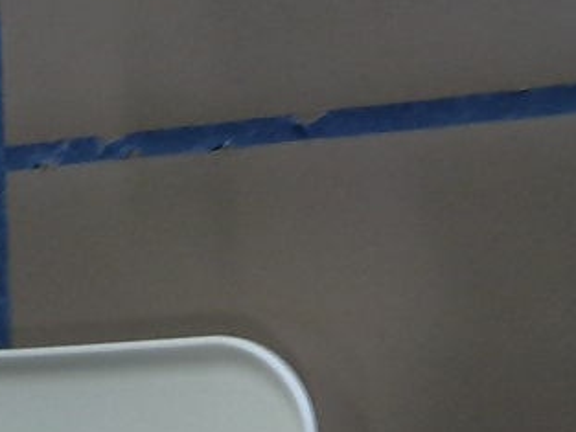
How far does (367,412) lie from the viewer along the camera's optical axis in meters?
0.29

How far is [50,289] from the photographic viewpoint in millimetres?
338

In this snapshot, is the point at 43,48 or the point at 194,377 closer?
the point at 194,377

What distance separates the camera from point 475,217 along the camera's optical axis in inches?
11.02

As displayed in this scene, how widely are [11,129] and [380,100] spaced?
5.90 inches

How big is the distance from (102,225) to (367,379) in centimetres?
11.7

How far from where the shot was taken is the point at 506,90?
276mm

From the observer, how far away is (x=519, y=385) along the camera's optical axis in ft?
0.90

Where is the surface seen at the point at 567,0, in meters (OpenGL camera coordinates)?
(0.091, 0.070, -0.269)

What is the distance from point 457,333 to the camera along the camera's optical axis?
282 millimetres

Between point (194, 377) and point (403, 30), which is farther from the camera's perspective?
point (194, 377)

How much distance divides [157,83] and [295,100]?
0.182ft

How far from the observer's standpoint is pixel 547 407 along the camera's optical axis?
27.2 cm

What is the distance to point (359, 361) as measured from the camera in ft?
0.96

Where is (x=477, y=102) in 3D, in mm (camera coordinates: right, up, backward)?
(63, 38, -279)

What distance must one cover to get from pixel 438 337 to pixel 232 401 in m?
0.08

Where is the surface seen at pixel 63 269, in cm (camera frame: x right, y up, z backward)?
(-8.6, -2.0, -33.6)

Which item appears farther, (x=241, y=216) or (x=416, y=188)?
(x=241, y=216)

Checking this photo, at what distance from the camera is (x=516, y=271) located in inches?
10.83

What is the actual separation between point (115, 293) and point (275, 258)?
66 millimetres

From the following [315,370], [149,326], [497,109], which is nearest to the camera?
[497,109]

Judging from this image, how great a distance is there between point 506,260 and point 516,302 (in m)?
0.01

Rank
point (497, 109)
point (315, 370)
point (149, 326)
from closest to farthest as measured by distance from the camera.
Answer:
1. point (497, 109)
2. point (315, 370)
3. point (149, 326)
